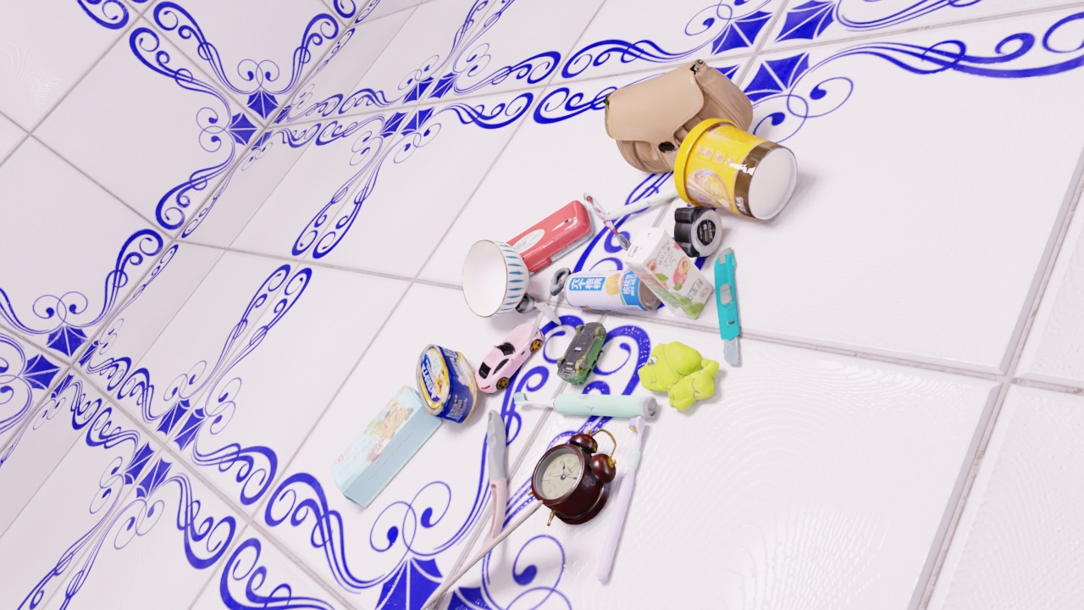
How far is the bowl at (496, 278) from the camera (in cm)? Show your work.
Opposite edges: (486, 239), (486, 317)
True size: about 11.7 cm
Apparent size = 317 - 239 = 78 px
Focal length: about 780 px
Distance = focal length * true size / apparent size = 780 * 11.7 / 78 = 117.0 cm
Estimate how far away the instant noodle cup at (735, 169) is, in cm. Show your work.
Opposite edges: (676, 156), (796, 183)
True size: about 15.8 cm
Apparent size = sqrt((796 - 676)^2 + (183 - 156)^2) = 123 px
Distance = focal length * true size / apparent size = 780 * 15.8 / 123 = 100.2 cm
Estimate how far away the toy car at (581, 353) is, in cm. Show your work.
Opposite edges: (599, 322), (567, 382)
True size: about 8.9 cm
Apparent size = sqrt((599 - 567)^2 + (382 - 322)^2) = 68 px
Distance = focal length * true size / apparent size = 780 * 8.9 / 68 = 102.1 cm
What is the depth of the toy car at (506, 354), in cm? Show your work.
Opposite edges: (535, 325), (479, 389)
True size: about 12.2 cm
Apparent size = sqrt((535 - 479)^2 + (389 - 325)^2) = 85 px
Distance = focal length * true size / apparent size = 780 * 12.2 / 85 = 112.0 cm
